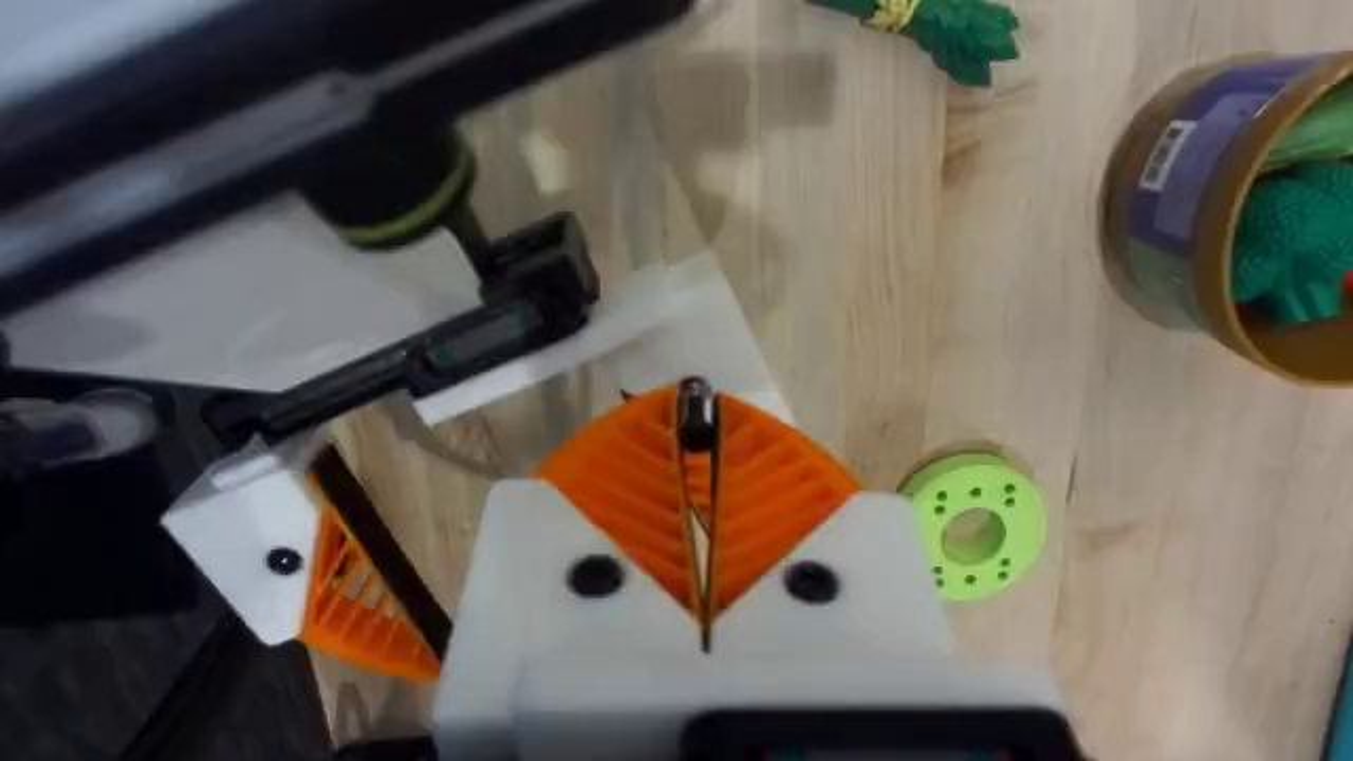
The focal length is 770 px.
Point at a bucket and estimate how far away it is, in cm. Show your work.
Position in the image: (1195, 144)
Edges: (1228, 62), (1228, 345)
Apparent span = 345 - 62 = 283 px
Real span ≈ 13.1 cm
Distance = focal length * real span / apparent span = 770 * 13.1 / 283 = 35.6 cm
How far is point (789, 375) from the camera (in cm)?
41.2
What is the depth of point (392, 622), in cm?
25.7
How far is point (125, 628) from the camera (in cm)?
144.2
